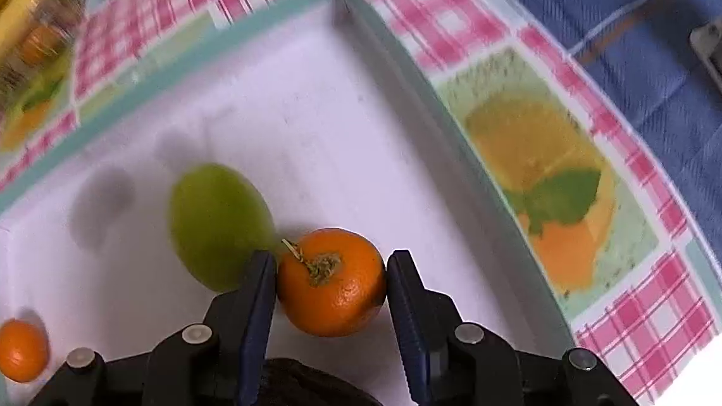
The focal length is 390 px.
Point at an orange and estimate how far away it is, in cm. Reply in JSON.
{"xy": [330, 291], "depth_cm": 10.6}
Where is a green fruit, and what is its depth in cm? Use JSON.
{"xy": [218, 216], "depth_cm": 13.0}
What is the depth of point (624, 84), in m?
0.138
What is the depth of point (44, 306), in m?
0.179
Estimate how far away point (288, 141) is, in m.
0.173
